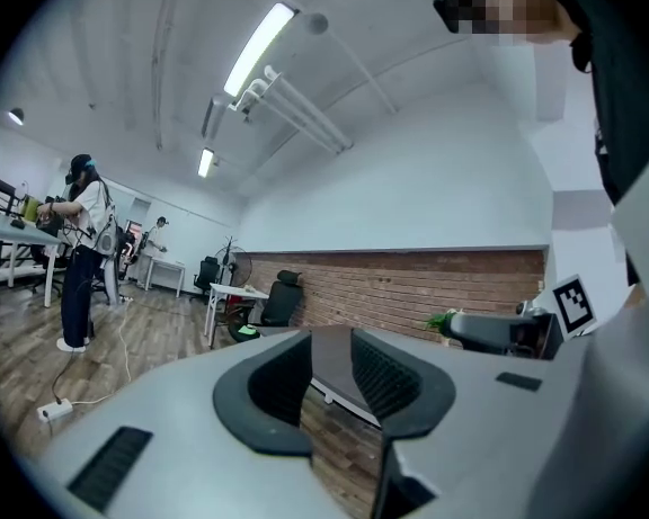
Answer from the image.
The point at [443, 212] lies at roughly 96 centimeters from the camera.
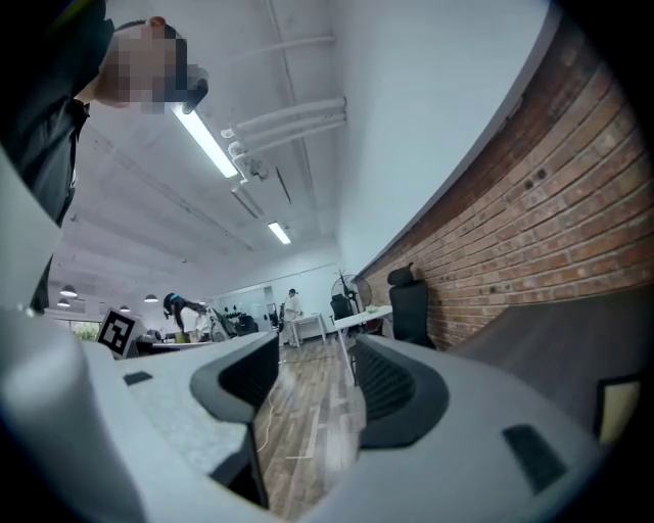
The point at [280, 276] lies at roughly 461 centimeters from the camera.
